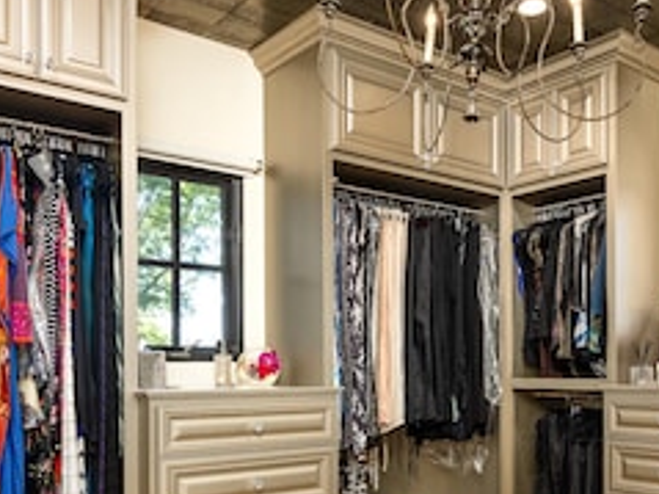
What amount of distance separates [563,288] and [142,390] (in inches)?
77.2

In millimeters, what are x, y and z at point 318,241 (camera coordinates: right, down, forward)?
(-32, -1, 3048)

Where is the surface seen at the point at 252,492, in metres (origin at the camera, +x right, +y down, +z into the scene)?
(-0.27, 0.90, 2.65)

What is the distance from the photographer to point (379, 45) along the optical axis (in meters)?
3.23

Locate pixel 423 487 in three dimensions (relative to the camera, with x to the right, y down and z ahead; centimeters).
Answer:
(48, 121, 362)

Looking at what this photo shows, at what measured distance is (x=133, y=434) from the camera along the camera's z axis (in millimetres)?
2510

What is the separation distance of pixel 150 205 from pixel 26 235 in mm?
725

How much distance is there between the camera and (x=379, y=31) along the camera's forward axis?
3232 millimetres

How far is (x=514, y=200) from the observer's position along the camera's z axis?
12.3 ft

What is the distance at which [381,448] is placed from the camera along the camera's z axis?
3378mm

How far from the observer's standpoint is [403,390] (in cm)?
329

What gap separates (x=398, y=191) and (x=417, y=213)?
143 millimetres

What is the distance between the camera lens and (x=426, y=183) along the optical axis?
3557mm

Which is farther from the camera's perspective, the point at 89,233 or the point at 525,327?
the point at 525,327

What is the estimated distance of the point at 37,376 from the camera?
8.00 ft

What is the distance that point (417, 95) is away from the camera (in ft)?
11.0

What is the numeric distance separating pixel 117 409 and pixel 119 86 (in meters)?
1.07

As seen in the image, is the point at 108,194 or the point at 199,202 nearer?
the point at 108,194

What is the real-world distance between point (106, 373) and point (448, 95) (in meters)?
1.87

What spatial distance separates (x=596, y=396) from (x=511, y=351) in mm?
454
